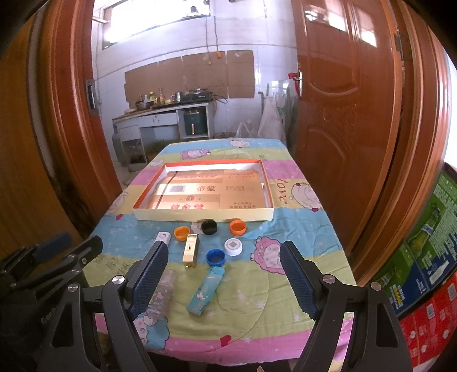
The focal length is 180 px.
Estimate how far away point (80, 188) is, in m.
0.322
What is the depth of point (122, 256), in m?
0.282
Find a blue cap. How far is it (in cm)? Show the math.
Position in the image: (216, 256)
Endpoints: (206, 257), (225, 257)
Size in pixels = 225 − 206 = 19 px
True size ≈ 3.1 cm
Distance = focal length × true size / size in pixels = 180 × 3.1 / 19 = 29.4 cm
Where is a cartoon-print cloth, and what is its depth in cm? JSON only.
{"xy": [253, 320], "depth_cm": 18.9}
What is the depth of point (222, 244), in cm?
30.3
